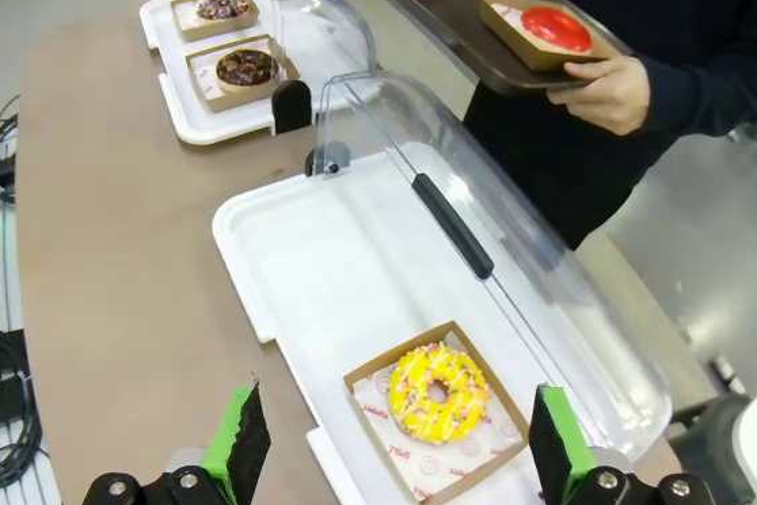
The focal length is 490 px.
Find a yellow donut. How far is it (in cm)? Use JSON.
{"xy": [432, 421], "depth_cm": 42.5}
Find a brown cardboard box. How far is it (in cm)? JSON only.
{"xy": [429, 501], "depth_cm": 39.7}
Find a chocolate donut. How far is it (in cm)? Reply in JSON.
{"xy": [244, 68], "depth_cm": 66.6}
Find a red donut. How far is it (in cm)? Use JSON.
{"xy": [552, 26], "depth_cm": 40.8}
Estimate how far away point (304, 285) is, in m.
0.514
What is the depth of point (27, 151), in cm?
57.7
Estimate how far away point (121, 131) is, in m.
0.616
